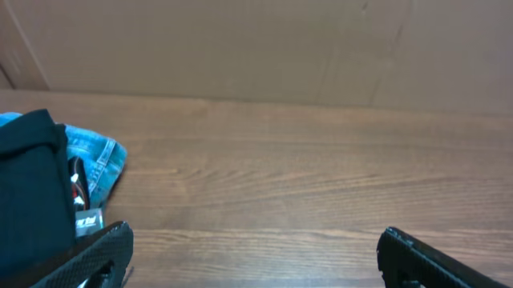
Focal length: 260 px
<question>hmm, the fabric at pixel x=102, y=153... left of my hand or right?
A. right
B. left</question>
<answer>B</answer>
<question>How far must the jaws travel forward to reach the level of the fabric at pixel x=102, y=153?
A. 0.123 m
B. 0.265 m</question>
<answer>B</answer>
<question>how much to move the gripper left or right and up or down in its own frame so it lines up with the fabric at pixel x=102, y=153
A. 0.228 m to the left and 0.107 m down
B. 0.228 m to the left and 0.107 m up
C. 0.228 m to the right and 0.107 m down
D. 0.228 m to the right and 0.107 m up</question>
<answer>A</answer>
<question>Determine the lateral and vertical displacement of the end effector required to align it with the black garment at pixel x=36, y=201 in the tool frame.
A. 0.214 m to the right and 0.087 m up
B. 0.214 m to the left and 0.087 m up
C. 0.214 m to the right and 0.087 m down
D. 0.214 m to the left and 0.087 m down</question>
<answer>D</answer>
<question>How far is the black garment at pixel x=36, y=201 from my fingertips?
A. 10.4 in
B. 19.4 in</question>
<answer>A</answer>
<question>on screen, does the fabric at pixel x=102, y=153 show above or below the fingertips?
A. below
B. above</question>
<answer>B</answer>
